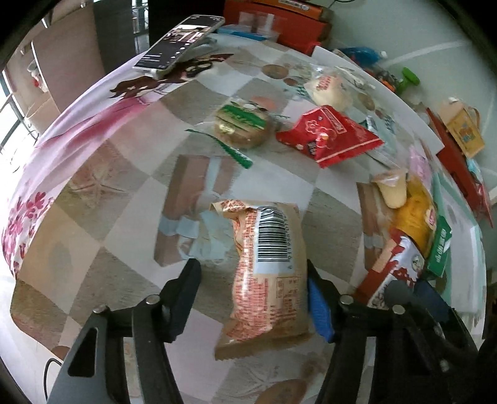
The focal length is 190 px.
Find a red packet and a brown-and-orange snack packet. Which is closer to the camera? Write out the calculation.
Red packet: pixel (329, 137), depth: about 13.0 cm
Brown-and-orange snack packet: pixel (267, 273), depth: about 8.8 cm
Comparison: 8.8 < 13.0
Closer to the camera: brown-and-orange snack packet
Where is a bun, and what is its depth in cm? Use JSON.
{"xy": [329, 90], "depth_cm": 18.3}
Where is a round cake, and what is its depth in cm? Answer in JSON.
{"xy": [242, 124], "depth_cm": 14.8}
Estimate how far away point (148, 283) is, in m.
0.113
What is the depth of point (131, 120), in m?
0.131
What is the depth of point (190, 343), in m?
0.103
